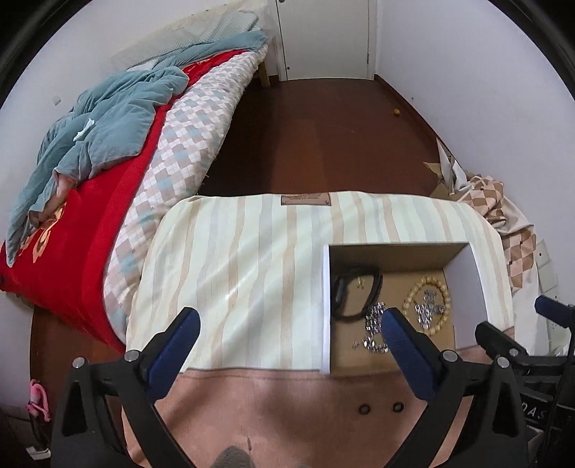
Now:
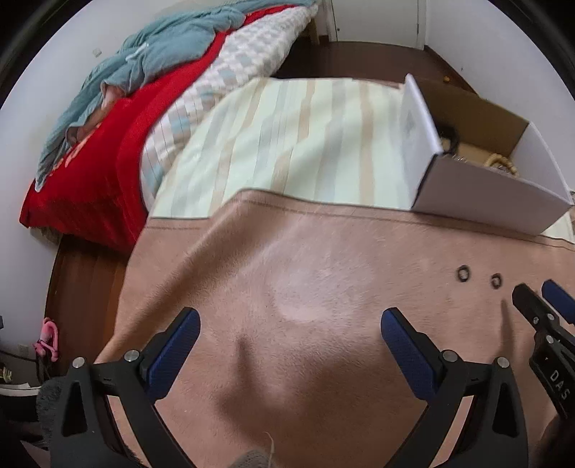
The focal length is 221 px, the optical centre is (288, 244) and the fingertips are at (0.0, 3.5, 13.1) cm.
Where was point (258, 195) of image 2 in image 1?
[203, 372]
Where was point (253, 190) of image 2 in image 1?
[198, 370]
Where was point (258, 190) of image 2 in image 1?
[201, 370]
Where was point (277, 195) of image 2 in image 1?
[216, 370]
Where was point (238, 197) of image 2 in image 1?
[189, 375]
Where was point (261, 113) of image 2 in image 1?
[195, 260]
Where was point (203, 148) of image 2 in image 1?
[152, 299]
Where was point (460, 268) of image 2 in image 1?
[361, 406]
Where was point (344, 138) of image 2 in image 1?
[265, 311]
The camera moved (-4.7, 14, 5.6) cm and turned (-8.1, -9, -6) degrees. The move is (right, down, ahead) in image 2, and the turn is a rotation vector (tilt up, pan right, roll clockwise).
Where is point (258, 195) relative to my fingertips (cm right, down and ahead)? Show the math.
In image 1: (203, 372)
Lens distortion: too large to triangulate
Depth by eye ≈ 17.3 cm
Right of the camera ≈ -2.5 cm
Down from the camera ≈ -3.9 cm
Offset = (right, down, depth) - fingertips = (-2.5, -3.9, 17.3) - (0.0, 3.5, 13.1) = (-2.5, -7.4, 4.2) cm
Would closing now pinch that exact spot? no
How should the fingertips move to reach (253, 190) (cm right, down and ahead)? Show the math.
In image 1: (198, 370)
Lens distortion: too large to triangulate
Depth by eye ≈ 17.2 cm
Right of the camera = (x - centre x) * depth / focal length = (253 - 288) * 17.2 / 221 = -2.7 cm
Down from the camera = (y - centre y) * depth / focal length = (190 - 244) * 17.2 / 221 = -4.2 cm
Offset = (right, down, depth) - fingertips = (-2.7, -4.2, 17.2) - (0.0, 3.5, 13.1) = (-2.7, -7.7, 4.1) cm
Would closing now pinch that exact spot? no
